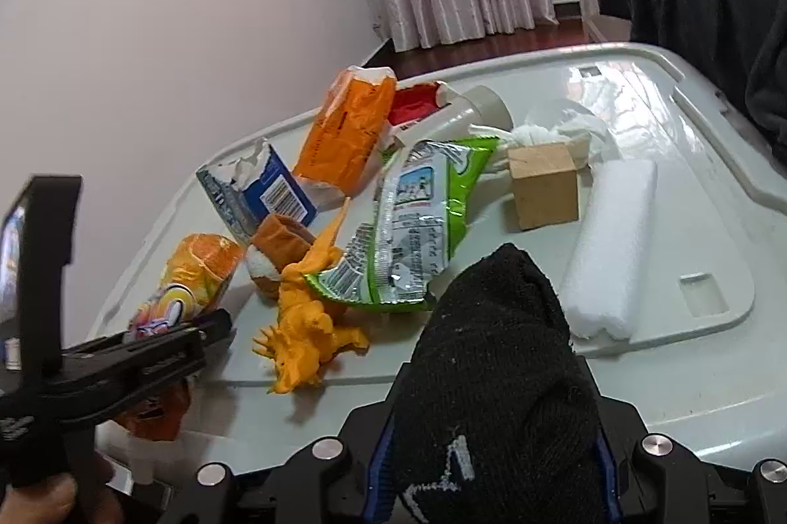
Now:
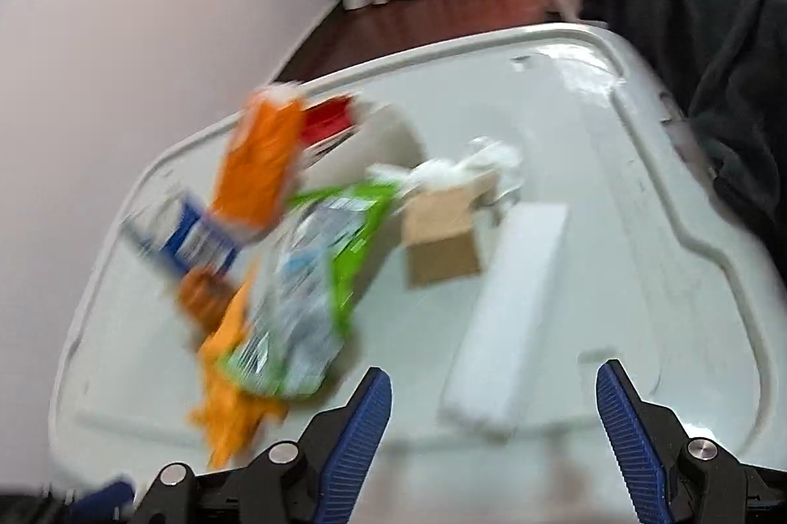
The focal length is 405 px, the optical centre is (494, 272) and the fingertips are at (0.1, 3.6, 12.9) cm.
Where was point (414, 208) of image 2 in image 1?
[518, 156]
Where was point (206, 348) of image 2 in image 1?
[288, 272]
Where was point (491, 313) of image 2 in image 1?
[599, 234]
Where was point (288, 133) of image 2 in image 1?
[380, 107]
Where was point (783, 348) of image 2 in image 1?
out of view
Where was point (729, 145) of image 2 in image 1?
[783, 116]
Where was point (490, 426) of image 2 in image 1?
[609, 330]
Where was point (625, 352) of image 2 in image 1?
[720, 277]
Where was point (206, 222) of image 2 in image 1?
[289, 180]
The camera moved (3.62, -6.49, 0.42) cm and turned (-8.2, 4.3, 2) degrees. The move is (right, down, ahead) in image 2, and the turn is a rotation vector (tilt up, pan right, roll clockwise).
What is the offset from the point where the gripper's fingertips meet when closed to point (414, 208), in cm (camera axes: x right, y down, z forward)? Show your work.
In image 1: (518, 156)
Lens distortion: small
With the camera's turn undone = (518, 156) rotated by (8.2, -4.3, -2) degrees = (483, 90)
Parallax in y = 90 − 208 = -118 px
Pixels from centre = 90 − 272 = -182 px
Depth = (focal length × move down − pixels from centre × move ahead) / parallax = (405 × (-6.49) − (-182) × 0.42) / (-118) = (-2628.45 − (-76.44)) / (-118) = -2552.01 / (-118) = 21.6 cm
Right of the camera ≈ -4.4 cm
Down from the camera ≈ -3.5 cm
Offset = (right, down, depth) − fingertips = (-4.4, -3.5, 21.6) − (0.1, 3.6, 12.9) = (-4.5, -7.1, 8.7) cm
Would the fingertips close on that exact spot? no
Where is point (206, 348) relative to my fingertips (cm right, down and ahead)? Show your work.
In image 1: (288, 272)
Lens distortion: too large to triangulate
Estimated depth ≈ 17.4 cm
Right of the camera ≈ -15.4 cm
Down from the camera ≈ 4.0 cm
Offset = (right, down, depth) − fingertips = (-15.4, 4.0, 17.4) − (0.1, 3.6, 12.9) = (-15.5, 0.4, 4.5) cm
Would the fingertips close on that exact spot? no
